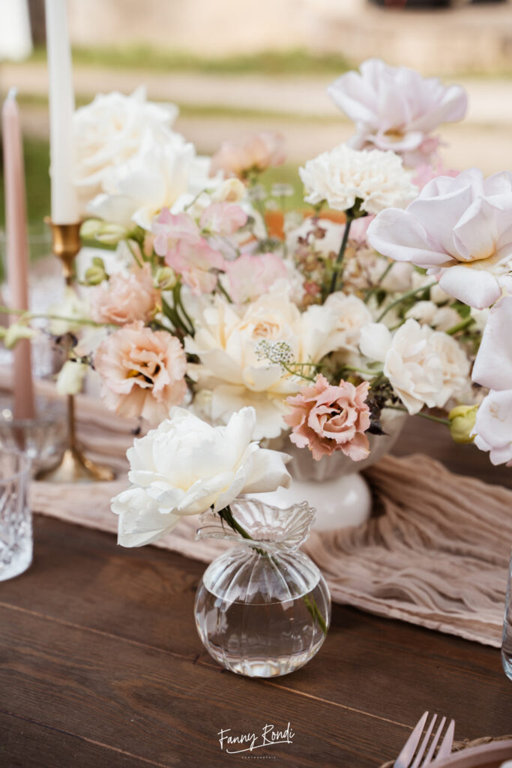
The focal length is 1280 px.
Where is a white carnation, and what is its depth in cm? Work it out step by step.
Location: (357, 180)
Endpoints: (300, 175), (415, 187)
Apparent size = √((415 − 300)² + (187 − 175)²) = 116 px
Real size ≈ 7.2 cm
Distance = focal length × real size ÷ apparent size = 1280 × 7.2 ÷ 116 = 79.4 cm
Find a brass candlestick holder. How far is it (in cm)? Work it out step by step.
Location: (70, 454)
Endpoints: (64, 226), (75, 481)
Apparent size = √((75 − 64)² + (481 − 226)²) = 255 px
Real size ≈ 20.2 cm
Distance = focal length × real size ÷ apparent size = 1280 × 20.2 ÷ 255 = 101.4 cm
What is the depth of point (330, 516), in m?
0.913
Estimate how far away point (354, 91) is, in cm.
87.5
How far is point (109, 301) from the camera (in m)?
0.830
